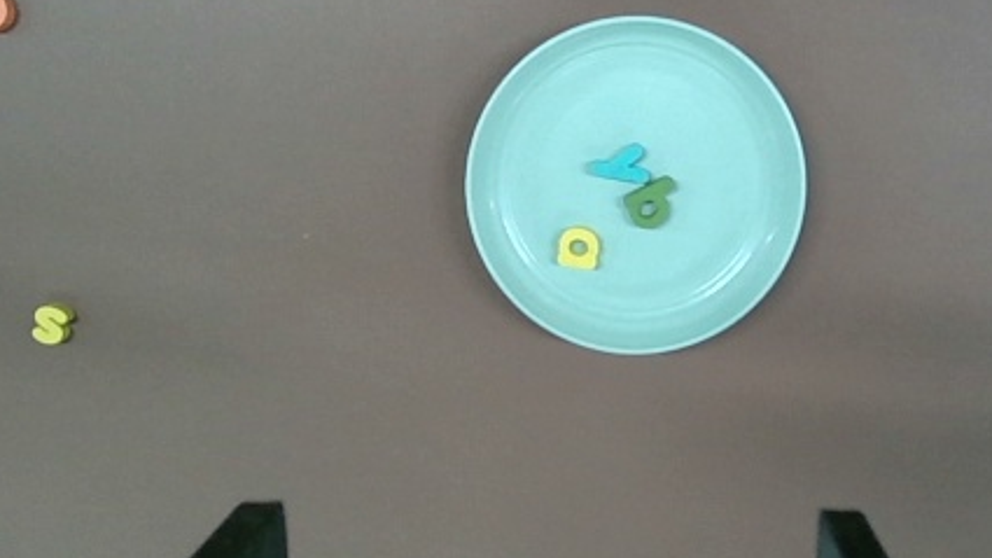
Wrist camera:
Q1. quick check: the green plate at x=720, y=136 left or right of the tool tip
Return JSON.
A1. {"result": "right"}

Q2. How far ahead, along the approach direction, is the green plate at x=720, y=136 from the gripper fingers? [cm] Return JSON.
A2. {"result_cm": 38.2}

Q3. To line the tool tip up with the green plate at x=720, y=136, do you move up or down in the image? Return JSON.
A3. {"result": "up"}

